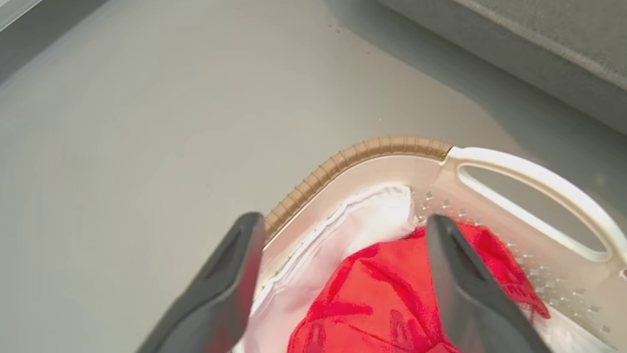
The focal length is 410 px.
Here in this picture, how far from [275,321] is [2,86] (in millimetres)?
473

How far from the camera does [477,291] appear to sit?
3.44 inches

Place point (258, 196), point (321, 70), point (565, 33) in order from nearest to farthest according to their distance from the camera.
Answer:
point (565, 33) < point (258, 196) < point (321, 70)

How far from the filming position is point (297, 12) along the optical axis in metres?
0.537

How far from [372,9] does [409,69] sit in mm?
102

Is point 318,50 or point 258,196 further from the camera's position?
point 318,50

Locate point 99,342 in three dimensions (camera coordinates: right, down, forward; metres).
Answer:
(-0.198, 0.152, 0.359)

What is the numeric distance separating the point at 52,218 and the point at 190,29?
0.278 metres

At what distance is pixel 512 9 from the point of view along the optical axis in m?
0.316

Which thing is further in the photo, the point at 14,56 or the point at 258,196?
the point at 14,56

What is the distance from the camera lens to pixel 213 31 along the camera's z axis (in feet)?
1.743

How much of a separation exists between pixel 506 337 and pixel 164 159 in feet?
1.399

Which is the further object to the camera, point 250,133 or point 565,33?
point 250,133

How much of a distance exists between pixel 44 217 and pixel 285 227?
31.7cm

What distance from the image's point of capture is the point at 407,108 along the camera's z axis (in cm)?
45.7

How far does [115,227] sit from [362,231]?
0.885 ft

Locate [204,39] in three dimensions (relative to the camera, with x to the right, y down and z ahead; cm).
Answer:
(-13.2, -16.7, 52.6)

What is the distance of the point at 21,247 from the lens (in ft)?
1.345

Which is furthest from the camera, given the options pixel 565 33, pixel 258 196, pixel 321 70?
pixel 321 70

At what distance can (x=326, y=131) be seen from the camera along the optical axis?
45.1 centimetres

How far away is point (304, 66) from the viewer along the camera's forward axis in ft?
1.624

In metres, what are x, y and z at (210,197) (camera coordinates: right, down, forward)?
(-0.105, 0.022, 0.423)

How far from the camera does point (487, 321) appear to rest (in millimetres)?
80
